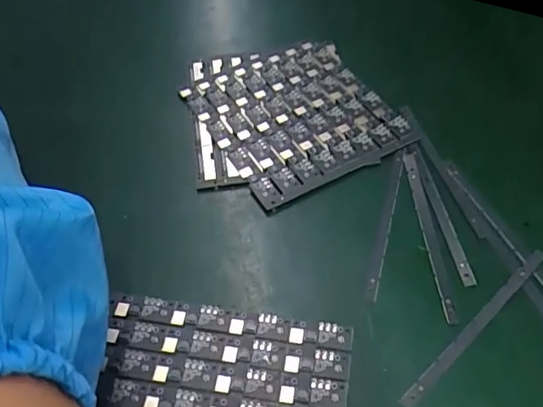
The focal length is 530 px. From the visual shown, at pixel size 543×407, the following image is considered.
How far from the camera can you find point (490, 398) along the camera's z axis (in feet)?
0.648

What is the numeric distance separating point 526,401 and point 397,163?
4.88 inches

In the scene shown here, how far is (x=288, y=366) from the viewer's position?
20.8 cm

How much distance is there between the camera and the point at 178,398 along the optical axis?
0.663ft

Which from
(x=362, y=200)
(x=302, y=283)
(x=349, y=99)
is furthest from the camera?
(x=349, y=99)

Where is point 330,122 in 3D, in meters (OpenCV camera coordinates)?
(0.032, -0.044, 0.287)

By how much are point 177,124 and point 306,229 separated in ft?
0.390

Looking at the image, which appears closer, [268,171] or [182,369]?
[182,369]

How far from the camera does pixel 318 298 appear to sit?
0.734 ft

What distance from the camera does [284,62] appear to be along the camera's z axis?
1.046 ft

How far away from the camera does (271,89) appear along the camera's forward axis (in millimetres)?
307

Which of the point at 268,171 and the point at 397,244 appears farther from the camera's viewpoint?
the point at 268,171

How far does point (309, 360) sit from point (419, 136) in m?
0.137

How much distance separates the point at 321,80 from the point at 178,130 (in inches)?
3.55

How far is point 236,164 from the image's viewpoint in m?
0.274

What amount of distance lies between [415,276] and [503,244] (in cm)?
4.6

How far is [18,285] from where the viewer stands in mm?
149

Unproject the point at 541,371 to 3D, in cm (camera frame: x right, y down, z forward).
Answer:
(10.4, 6.5, 20.3)

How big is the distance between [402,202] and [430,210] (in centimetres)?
1.4

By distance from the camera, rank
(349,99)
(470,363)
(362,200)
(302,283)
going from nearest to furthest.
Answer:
(470,363) < (302,283) < (362,200) < (349,99)

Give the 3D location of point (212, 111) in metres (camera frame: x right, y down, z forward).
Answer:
(-0.034, -0.053, 0.302)

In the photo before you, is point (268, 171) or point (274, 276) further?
point (268, 171)

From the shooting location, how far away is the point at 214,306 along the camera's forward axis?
226mm
